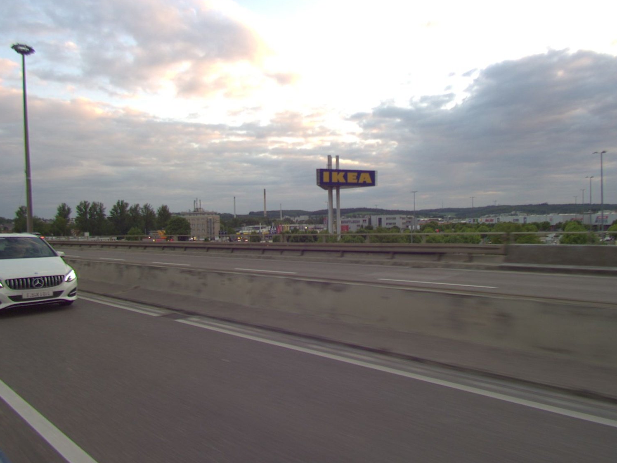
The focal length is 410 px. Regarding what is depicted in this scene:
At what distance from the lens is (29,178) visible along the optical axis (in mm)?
66985

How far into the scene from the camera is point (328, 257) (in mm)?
17788

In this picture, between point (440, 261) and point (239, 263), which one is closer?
point (440, 261)

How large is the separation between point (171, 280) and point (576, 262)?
11434 mm

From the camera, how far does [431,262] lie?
1450 cm

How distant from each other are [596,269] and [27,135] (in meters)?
79.2

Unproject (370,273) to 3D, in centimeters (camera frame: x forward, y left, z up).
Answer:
(1233, -185, -122)

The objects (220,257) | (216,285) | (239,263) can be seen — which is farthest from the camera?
(220,257)

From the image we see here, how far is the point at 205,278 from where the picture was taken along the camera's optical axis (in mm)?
8520

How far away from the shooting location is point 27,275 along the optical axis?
8903mm

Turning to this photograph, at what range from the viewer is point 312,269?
47.6 ft

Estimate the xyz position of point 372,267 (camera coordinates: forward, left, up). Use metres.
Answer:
(14.53, -2.23, -1.24)

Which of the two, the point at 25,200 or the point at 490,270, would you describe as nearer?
the point at 490,270

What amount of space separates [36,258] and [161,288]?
10.1 ft

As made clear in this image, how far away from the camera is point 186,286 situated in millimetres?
8875

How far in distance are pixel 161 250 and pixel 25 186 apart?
54.4 meters

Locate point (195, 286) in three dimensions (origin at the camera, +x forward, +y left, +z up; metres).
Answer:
(8.67, 2.39, -1.13)

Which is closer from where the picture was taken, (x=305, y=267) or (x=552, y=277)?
(x=552, y=277)

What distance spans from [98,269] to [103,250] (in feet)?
74.7

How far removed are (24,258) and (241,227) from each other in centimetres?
6128

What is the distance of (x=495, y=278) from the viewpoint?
10444 millimetres

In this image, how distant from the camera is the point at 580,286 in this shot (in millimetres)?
9069

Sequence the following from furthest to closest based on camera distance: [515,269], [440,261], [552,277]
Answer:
[440,261] → [515,269] → [552,277]
